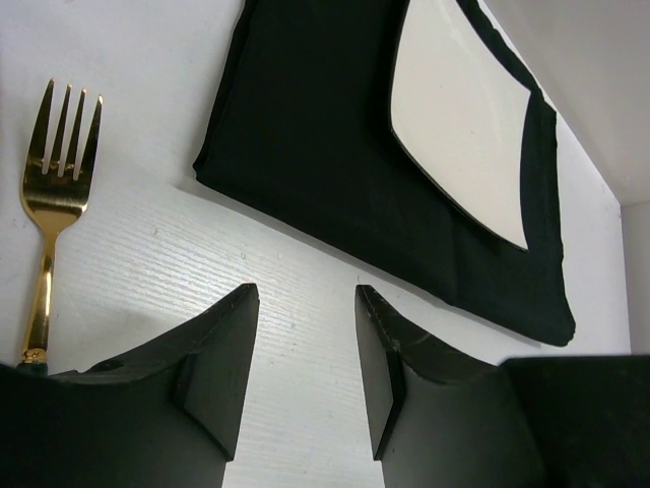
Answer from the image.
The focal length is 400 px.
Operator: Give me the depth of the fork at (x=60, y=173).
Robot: 16.5 cm.
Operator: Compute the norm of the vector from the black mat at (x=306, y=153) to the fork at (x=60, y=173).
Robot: 12.6 cm.
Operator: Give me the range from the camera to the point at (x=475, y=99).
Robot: 38.8 cm.
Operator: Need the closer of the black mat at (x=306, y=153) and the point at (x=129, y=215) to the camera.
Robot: The point at (x=129, y=215).
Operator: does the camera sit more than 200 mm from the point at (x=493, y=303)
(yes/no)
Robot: Yes.
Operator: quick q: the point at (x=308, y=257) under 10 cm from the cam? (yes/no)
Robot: No.
